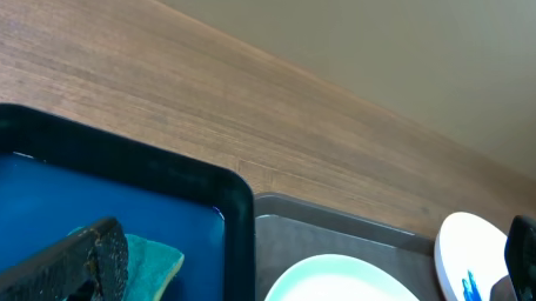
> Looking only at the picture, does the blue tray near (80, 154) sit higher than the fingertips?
yes
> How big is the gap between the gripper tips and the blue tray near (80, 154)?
23.6 cm
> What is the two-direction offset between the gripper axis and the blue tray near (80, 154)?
left 16.5 cm and down 7.7 cm
